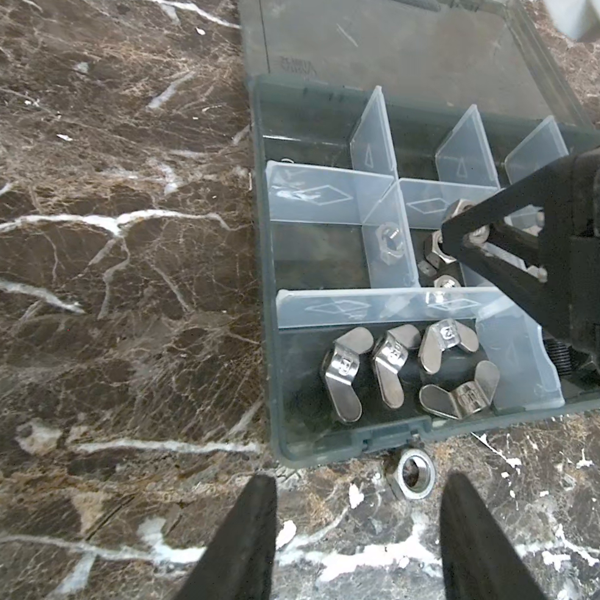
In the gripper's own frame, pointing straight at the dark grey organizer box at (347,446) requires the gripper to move down.
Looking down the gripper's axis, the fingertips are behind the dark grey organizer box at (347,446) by 2.6 inches.
